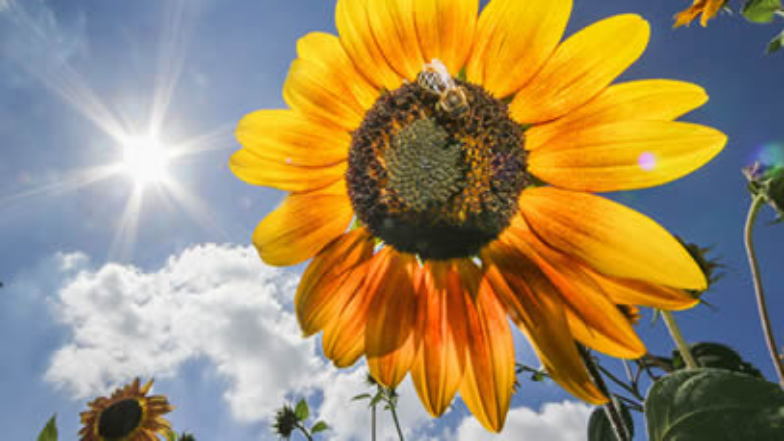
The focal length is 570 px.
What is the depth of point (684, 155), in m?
0.126
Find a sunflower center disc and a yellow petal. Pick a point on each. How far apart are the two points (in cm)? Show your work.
Sunflower center disc: pixel (436, 172), depth ≈ 15.3 cm
Yellow petal: pixel (625, 155), depth ≈ 13.7 cm
Gap in the image plane ≈ 4.4 cm
Depth gap = 15.3 − 13.7 = 1.6 cm
Straight-line distance = √(gap in the image plane² + depth gap²) = √(4.4² + 1.6²) = 4.7 cm
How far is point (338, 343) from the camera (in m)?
0.173
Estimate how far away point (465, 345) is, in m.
0.162
